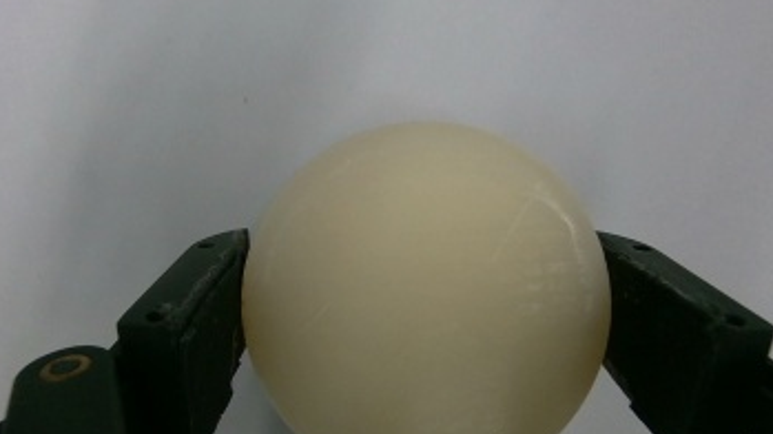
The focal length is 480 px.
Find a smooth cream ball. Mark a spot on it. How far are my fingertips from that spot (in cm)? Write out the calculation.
Where the fingertips would meet: at (415, 262), depth ≈ 11.4 cm
Smooth cream ball: at (428, 280), depth ≈ 7.4 cm
Ahead = object depth - fingertip depth = 7.4 - 11.4 = -4.0 cm
Right of the fingertips ≈ -0.1 cm
Down from the fingertips ≈ 0.0 cm
Total distance = √(ahead² + right² + down²) = √((-4.0)² + (-0.1)² + 0.0²) = 4.0 cm
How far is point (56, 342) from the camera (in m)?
0.119
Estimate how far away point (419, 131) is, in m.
0.079
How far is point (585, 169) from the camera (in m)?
0.120
